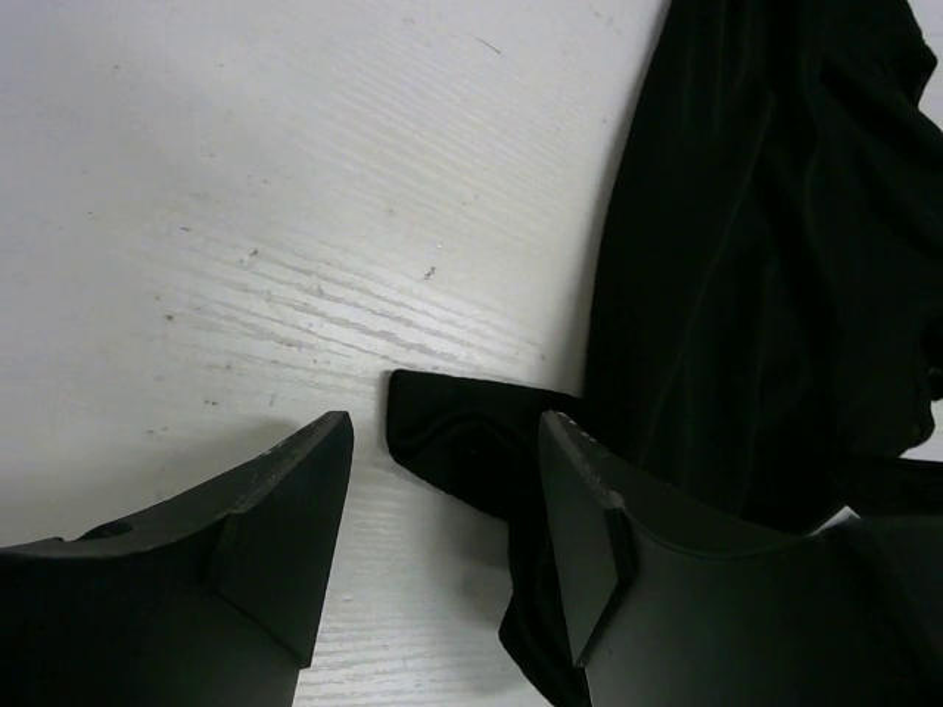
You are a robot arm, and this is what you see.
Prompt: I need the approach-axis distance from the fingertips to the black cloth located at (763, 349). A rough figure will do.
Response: ~4 in.

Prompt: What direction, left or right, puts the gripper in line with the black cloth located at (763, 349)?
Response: Right.

